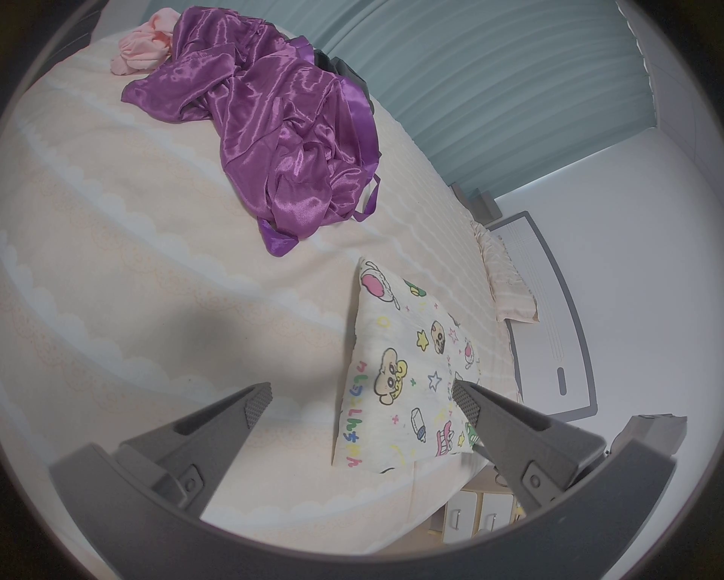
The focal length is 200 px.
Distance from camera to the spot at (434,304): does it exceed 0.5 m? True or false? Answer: false
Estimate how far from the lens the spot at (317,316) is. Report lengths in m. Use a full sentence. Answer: From the viewpoint of this photo, the spot at (317,316) is 0.16 m away.
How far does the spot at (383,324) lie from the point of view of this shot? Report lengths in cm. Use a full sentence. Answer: The spot at (383,324) has a depth from the camera of 17 cm.
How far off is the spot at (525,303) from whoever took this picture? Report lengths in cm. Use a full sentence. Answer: The depth of the spot at (525,303) is 91 cm.
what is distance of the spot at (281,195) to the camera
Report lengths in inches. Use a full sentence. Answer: From the viewpoint of this photo, the spot at (281,195) is 5 in away.
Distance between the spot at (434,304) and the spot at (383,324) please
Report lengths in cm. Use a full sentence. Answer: The spot at (383,324) lies at a distance from the spot at (434,304) of about 12 cm.
